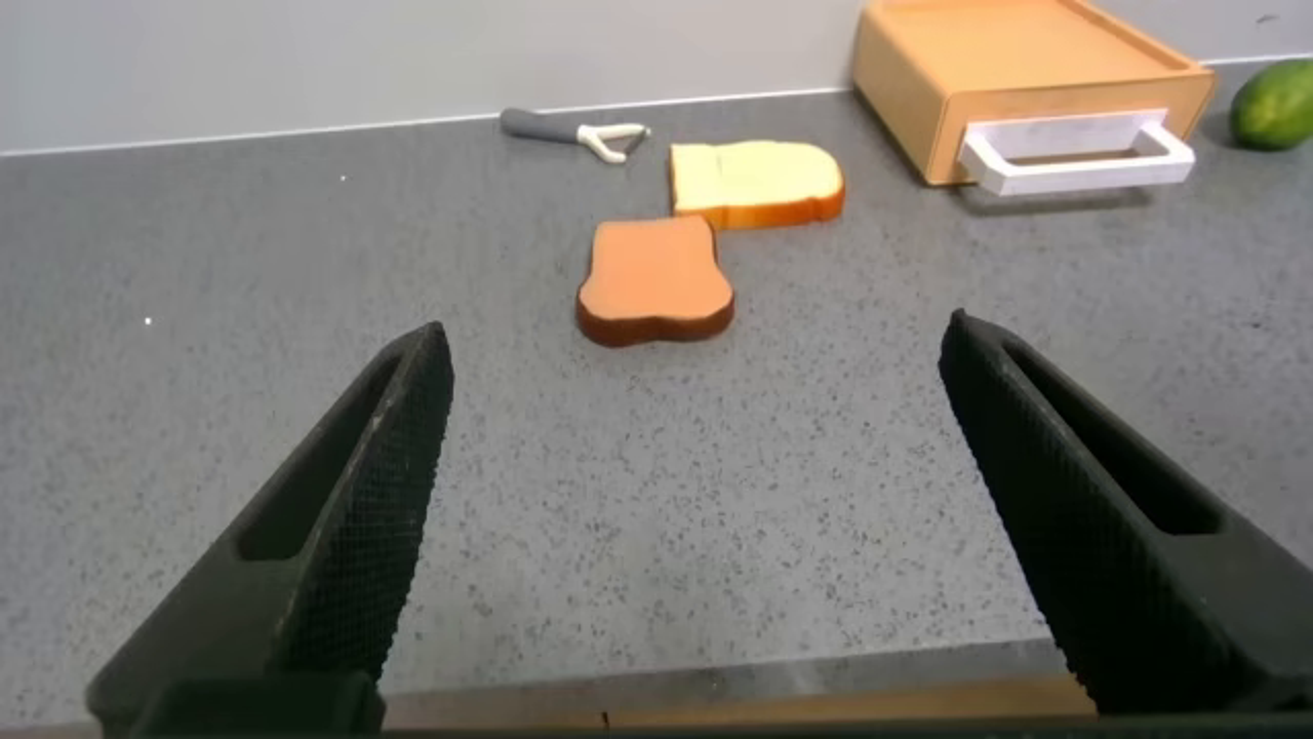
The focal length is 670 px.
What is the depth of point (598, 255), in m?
0.443
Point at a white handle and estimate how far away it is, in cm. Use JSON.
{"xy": [1110, 132], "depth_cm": 49.2}
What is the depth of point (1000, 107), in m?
0.478
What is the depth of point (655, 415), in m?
0.368
